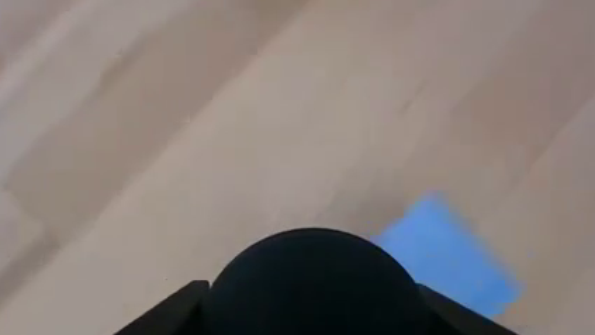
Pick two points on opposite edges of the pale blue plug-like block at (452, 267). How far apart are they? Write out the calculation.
True span ≈ 5.4 cm
Opposite edges: (405, 215), (495, 315)
Apparent span = sqrt((495 - 405)^2 + (315 - 215)^2) = 135 px
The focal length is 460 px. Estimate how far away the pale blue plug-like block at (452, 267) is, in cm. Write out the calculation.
Distance from the camera = focal length * true span / apparent span = 460 * 5.4 / 135 = 18.4 cm
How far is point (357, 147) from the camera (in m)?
0.227
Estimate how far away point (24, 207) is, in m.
0.225
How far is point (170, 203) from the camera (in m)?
0.224
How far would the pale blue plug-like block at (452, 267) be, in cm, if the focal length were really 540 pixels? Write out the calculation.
Distance from the camera = focal length * true span / apparent span = 540 * 5.4 / 135 = 21.6 cm
